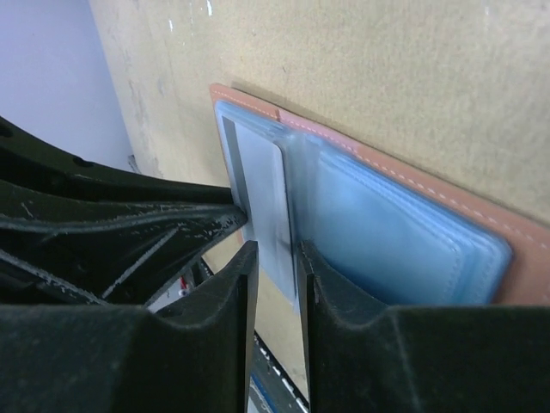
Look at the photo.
the spot at (199, 119) camera range ... 9.0 inches
the spot at (442, 107) camera range ... 3.0 inches
the spot at (478, 235) camera range ... 3.0 inches
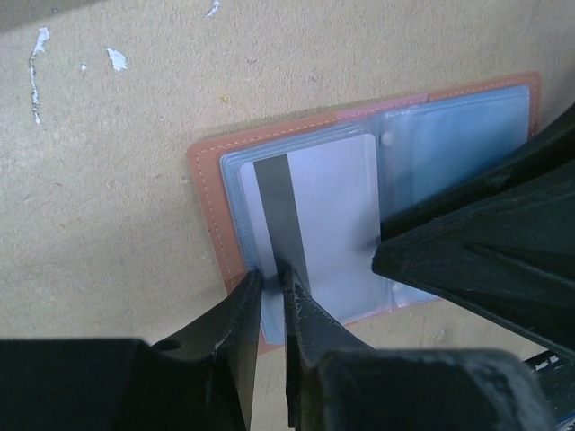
the spot at (129, 94) camera range ... 4.7 inches
the spot at (150, 304) camera range ... 5.8 inches
the spot at (75, 389) camera range ... 1.2 inches
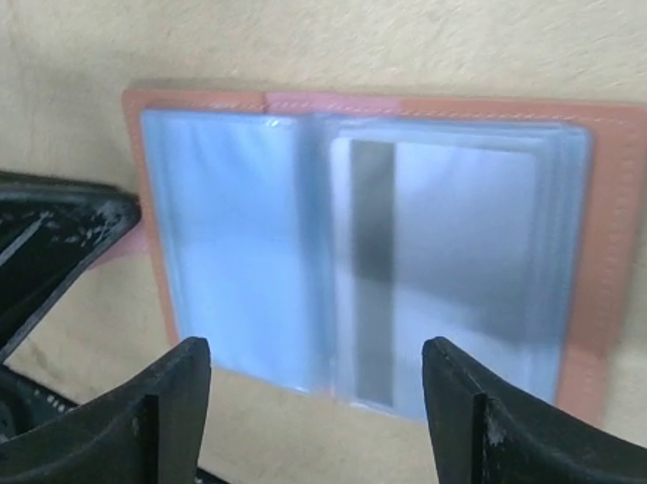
the spot at (469, 475) camera range ... 4.0 inches
the spot at (182, 256) camera range ... 8.3 inches
the spot at (573, 272) camera range ... 5.9 inches
